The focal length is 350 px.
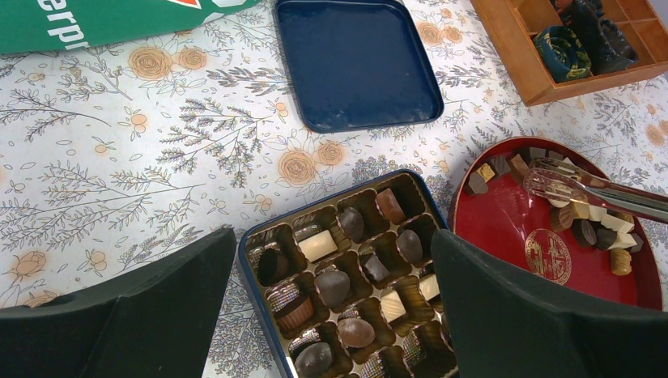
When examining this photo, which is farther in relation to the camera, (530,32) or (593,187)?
(530,32)

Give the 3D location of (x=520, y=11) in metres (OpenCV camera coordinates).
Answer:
(0.292, -0.278, 0.537)

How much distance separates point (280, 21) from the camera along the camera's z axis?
1.354ft

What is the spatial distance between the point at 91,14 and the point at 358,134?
0.906 feet

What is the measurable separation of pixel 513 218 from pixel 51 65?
51.3cm

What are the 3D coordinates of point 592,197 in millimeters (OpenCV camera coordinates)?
(297, 9, 392)

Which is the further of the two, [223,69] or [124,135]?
[223,69]

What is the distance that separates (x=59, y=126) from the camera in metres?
0.308

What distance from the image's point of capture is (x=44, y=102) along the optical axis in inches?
12.24

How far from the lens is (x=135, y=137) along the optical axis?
0.324 metres

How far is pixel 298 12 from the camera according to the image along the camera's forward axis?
426 millimetres

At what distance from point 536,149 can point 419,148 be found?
15.5 centimetres

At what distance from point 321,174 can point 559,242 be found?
313 millimetres

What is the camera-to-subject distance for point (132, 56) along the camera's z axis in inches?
13.74

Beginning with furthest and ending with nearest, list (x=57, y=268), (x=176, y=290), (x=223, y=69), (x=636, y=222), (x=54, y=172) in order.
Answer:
(x=636, y=222) → (x=223, y=69) → (x=54, y=172) → (x=57, y=268) → (x=176, y=290)

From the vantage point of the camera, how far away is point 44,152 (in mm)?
299

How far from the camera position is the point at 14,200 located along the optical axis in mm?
281

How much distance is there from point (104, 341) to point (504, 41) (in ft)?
1.903

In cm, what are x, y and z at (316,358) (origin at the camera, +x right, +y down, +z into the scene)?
(-1.4, 14.0, 28.5)

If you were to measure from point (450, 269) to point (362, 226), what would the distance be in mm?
215

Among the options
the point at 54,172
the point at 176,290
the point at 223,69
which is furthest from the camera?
the point at 223,69

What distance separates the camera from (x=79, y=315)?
61 millimetres
